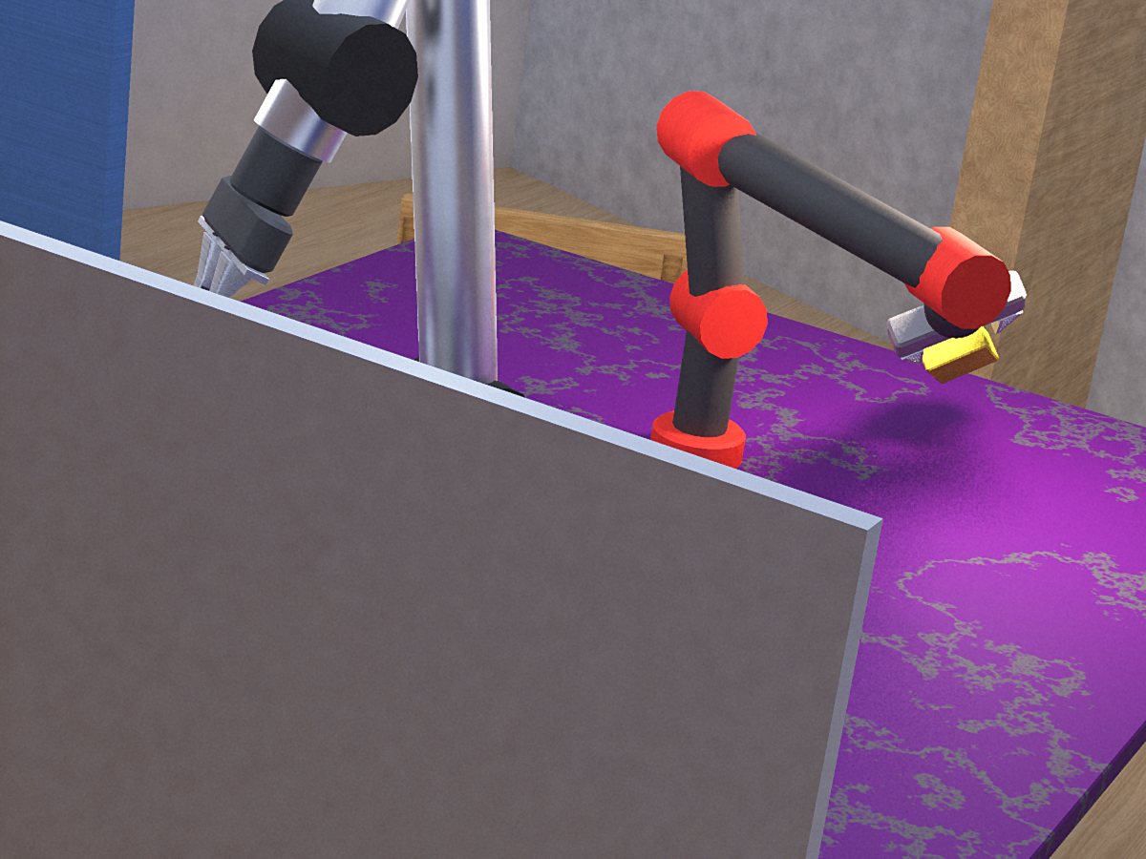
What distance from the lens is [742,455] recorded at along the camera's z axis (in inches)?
98.17

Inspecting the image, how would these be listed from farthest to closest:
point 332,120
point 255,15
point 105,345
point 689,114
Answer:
point 255,15
point 689,114
point 332,120
point 105,345

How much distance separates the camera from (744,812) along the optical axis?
131.8 centimetres

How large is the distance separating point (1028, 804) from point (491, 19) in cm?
482.6

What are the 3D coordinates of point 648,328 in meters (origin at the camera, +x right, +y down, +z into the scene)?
(0.090, -0.120, 2.858)

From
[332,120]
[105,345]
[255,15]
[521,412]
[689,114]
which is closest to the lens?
[521,412]

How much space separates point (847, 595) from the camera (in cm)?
124.8

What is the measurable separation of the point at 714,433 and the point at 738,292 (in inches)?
6.27

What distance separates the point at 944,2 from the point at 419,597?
431.3 cm

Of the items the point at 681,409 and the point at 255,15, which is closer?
the point at 681,409

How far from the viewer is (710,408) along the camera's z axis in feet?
8.05

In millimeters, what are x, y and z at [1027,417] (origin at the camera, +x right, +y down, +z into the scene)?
(517, -14, 2740)

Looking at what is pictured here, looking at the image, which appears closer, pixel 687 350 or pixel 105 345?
pixel 105 345

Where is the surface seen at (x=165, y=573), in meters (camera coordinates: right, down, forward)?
(-0.252, 0.089, 1.491)

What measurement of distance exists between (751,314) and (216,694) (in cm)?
103.7

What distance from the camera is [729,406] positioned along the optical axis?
2.47m

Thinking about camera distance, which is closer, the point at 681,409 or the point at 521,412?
the point at 521,412

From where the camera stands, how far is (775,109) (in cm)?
592.4

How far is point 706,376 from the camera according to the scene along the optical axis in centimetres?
244.1

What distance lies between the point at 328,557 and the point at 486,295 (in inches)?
28.12

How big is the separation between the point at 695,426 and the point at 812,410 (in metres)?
0.26

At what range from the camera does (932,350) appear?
254.3cm

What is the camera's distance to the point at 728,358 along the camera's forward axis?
2.44m
